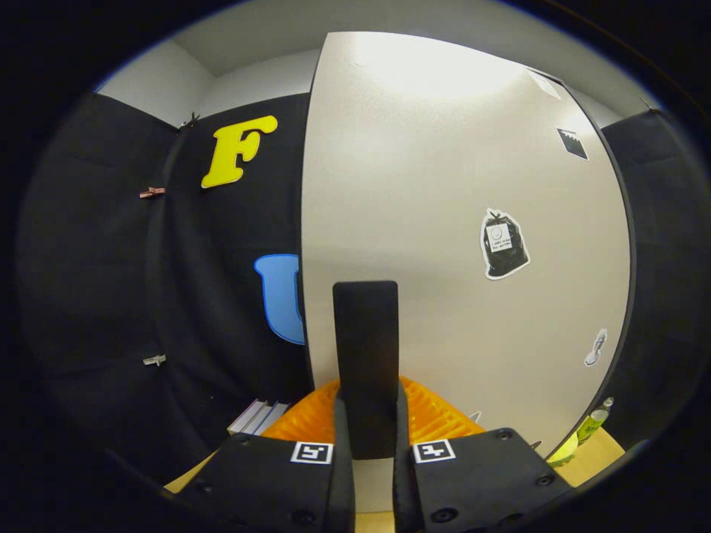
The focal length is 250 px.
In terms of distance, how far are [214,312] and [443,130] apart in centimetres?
78.4

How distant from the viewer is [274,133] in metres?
0.666

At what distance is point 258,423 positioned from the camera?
347 millimetres

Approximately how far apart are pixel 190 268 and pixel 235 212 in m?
0.256

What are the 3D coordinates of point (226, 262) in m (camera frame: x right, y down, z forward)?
(-0.401, -0.019, 0.689)

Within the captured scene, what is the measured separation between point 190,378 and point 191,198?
28.57 inches

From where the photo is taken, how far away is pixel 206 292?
0.677 meters

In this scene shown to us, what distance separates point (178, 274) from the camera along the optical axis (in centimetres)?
67.4

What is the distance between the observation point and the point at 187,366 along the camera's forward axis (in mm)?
652

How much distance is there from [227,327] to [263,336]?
12.7 cm

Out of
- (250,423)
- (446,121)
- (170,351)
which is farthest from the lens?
(170,351)

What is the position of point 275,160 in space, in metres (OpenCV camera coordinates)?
(-0.252, -0.378, 0.669)

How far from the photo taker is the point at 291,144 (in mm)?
664

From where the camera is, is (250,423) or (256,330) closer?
(250,423)

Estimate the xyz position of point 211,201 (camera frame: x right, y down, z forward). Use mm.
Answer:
(-475, -249, 686)

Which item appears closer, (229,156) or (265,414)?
(265,414)

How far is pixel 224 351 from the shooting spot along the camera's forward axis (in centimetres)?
67.3

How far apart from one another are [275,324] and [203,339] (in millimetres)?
292

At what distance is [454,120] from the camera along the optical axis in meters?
0.158

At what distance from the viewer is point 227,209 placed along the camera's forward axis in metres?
0.685

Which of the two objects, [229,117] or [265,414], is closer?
[265,414]

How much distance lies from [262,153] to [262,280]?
1.516 ft

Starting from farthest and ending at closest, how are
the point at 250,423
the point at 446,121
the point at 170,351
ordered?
the point at 170,351 → the point at 250,423 → the point at 446,121
